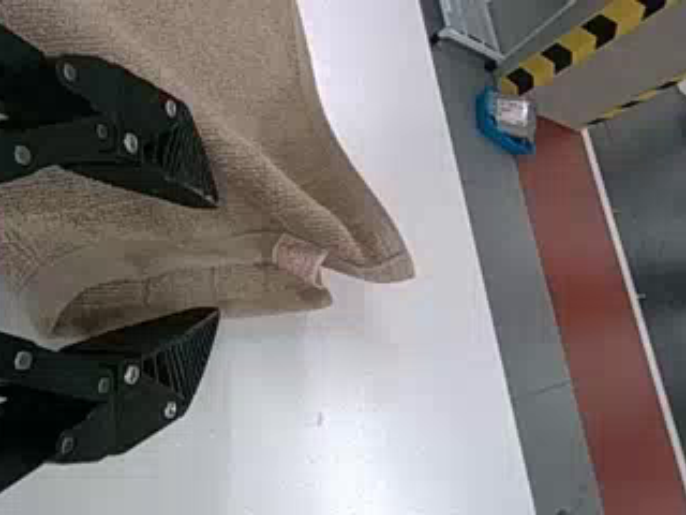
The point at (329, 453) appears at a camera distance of 0.24 m.
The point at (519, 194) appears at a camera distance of 2.01 m.
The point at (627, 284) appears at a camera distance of 2.45 m.
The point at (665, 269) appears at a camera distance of 2.90 m.
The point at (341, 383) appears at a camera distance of 0.25 m.
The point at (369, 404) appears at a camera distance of 0.26 m.
